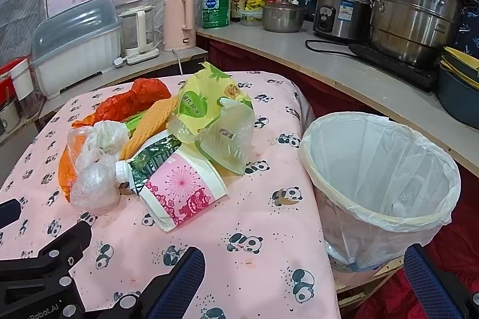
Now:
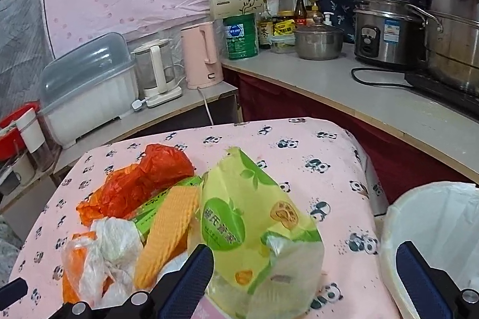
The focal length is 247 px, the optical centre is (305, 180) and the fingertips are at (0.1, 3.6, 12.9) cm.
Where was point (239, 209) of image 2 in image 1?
[205, 97]
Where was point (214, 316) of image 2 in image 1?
[178, 159]
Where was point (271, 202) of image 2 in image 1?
[226, 85]
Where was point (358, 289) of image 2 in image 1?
[281, 163]
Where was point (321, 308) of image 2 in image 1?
[253, 172]
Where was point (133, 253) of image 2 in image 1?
[120, 144]
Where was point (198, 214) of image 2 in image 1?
[177, 105]
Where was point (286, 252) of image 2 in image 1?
[230, 107]
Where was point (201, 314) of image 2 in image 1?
[170, 161]
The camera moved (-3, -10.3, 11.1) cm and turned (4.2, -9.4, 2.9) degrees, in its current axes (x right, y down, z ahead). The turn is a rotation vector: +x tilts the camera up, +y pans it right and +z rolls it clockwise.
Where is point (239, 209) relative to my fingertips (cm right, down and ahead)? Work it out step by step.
Same point in image 1: (205, 97)
Lens distortion: too large to triangulate
Depth by eye ≈ 19.6 cm
Right of the camera ≈ -5.4 cm
Down from the camera ≈ 2.3 cm
From the fingertips = (right, down, depth) - fingertips = (-5.4, 2.3, 19.6) - (0.1, 3.6, 12.9) = (-5.5, -1.3, 6.7) cm
Between the fingers? no
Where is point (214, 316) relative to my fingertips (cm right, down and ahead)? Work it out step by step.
Same point in image 1: (178, 159)
Lens distortion: too large to triangulate
Depth by eye ≈ 16.1 cm
Right of the camera ≈ -7.1 cm
Down from the camera ≈ 10.5 cm
From the fingertips = (right, down, depth) - fingertips = (-7.1, 10.5, 16.1) - (0.1, 3.6, 12.9) = (-7.2, 6.9, 3.2) cm
Between the fingers? no
